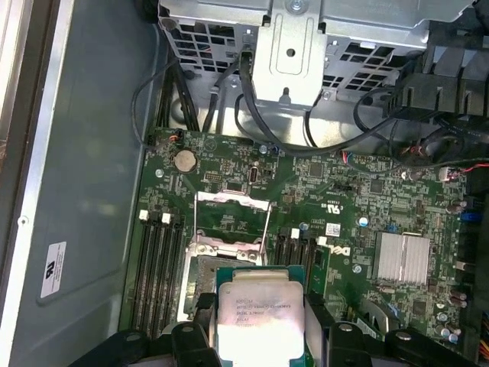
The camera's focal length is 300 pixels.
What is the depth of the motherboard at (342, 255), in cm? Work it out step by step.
Actual span ≈ 30.1 cm
Edge pixels: (133, 228), (455, 271)
Apparent span = √((455 - 133)² + (271 - 228)²) = 325 px
Distance = focal length · actual span / apparent span = 300 · 30.1 / 325 = 27.8 cm
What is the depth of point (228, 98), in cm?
30.6
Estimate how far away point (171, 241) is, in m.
0.282
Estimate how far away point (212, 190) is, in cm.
28.5
